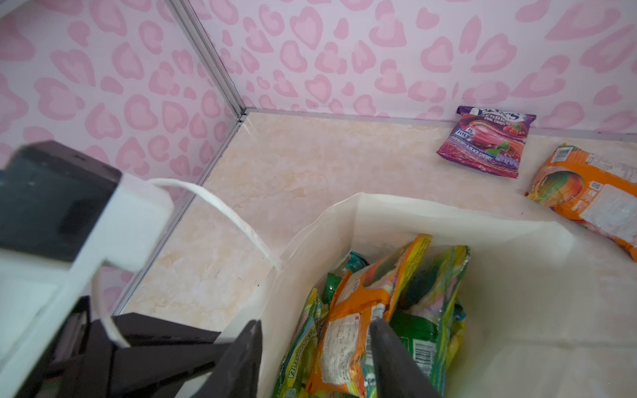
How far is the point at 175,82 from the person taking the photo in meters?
0.568

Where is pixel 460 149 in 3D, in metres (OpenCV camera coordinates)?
(0.264, -0.087, 0.441)

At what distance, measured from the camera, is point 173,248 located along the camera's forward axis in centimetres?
51.5

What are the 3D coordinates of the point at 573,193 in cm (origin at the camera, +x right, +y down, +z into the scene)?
(37.8, -0.8, 35.5)

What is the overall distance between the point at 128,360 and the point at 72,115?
1.732 feet

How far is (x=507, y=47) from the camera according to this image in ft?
1.310

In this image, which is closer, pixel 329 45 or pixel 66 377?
pixel 66 377

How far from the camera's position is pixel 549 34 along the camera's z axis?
0.370 metres

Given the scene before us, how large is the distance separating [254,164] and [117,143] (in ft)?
0.938

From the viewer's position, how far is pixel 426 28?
1.369ft

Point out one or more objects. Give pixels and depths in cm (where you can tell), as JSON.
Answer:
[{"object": "green packet", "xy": [415, 333]}, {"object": "loose orange packet", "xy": [596, 196]}, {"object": "purple candy packet", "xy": [486, 141], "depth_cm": 42.8}, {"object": "orange snack packet", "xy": [353, 301], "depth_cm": 21.7}]

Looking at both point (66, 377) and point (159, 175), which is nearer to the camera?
point (66, 377)

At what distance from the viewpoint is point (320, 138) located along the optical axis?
582 millimetres

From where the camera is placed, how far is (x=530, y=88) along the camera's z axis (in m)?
0.435

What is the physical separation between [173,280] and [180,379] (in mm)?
444

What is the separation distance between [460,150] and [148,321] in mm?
498

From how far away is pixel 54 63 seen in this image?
38.3 cm

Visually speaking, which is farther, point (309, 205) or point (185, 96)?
point (185, 96)
